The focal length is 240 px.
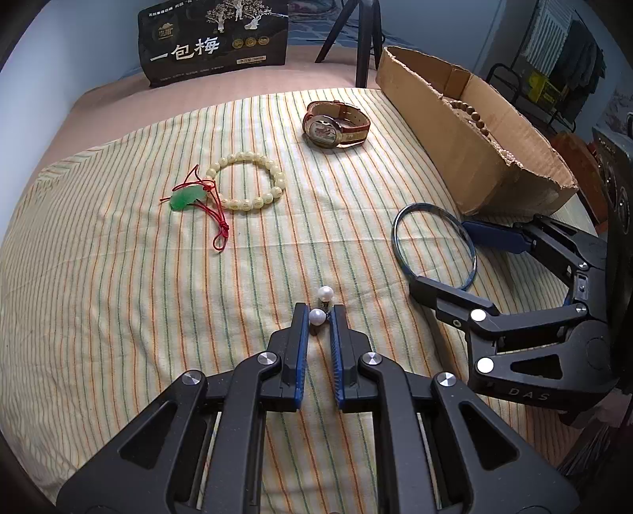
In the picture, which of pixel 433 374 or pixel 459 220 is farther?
pixel 459 220

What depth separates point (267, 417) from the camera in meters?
0.096

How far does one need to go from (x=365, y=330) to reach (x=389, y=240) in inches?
2.31

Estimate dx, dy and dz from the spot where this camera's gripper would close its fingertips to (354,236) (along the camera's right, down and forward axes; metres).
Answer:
(0.023, -0.043, 0.017)

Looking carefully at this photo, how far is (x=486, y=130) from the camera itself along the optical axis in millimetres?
119

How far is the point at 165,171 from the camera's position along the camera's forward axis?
0.161m

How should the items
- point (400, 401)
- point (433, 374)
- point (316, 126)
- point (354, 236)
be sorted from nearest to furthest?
point (400, 401), point (433, 374), point (354, 236), point (316, 126)

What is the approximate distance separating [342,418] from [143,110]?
374 mm

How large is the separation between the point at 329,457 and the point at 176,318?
0.108m

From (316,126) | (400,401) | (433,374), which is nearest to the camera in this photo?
(400,401)

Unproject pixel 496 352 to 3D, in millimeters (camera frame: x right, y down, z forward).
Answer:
(76, 44, 76)

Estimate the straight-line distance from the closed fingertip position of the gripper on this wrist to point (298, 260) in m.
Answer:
0.031

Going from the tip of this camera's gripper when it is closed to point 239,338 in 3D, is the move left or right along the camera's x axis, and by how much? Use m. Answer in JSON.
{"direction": "left", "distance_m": 0.039}

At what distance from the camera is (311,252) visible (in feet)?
0.458

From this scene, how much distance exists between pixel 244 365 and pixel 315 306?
0.055 meters

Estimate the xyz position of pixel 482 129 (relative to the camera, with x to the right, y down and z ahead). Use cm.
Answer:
(11.0, -8.0, 12.0)

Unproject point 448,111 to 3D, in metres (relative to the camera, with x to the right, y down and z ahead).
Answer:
(0.101, -0.106, 0.146)

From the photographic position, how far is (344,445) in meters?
0.092

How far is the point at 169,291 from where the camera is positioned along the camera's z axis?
0.388 ft

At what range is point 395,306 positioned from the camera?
0.128 metres

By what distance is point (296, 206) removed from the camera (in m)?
0.155

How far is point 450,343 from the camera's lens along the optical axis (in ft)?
0.392

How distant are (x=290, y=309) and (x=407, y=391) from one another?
0.242ft

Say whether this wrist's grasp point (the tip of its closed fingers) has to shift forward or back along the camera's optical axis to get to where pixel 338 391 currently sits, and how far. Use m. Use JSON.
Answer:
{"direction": "back", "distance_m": 0.059}

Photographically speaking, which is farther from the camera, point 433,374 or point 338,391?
point 433,374

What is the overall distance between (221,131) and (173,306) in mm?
157

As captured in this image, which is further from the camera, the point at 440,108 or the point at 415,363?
the point at 440,108
